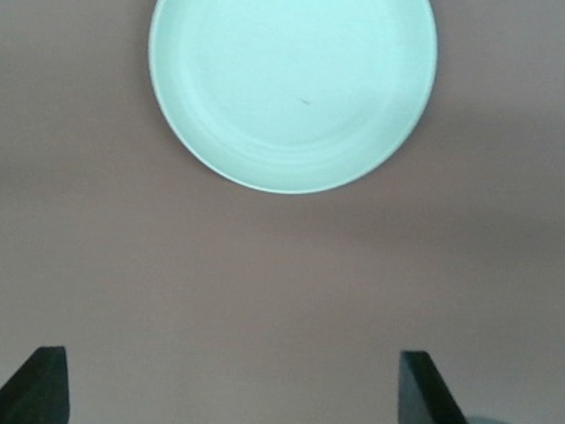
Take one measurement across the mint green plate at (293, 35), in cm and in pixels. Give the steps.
Real span ≈ 22.7 cm
Opposite edges: (150, 50), (436, 50)
Apparent span = 436 − 150 = 286 px
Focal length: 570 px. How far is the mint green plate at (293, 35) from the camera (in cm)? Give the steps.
Distance from the camera = focal length × real span ÷ apparent span = 570 × 22.7 ÷ 286 = 45.2 cm
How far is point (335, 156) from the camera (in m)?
0.483
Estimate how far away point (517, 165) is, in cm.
49.9
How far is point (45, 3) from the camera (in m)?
0.455
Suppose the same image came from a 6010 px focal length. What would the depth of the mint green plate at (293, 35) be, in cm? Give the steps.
Distance from the camera = focal length × real span ÷ apparent span = 6010 × 22.7 ÷ 286 = 477.0 cm
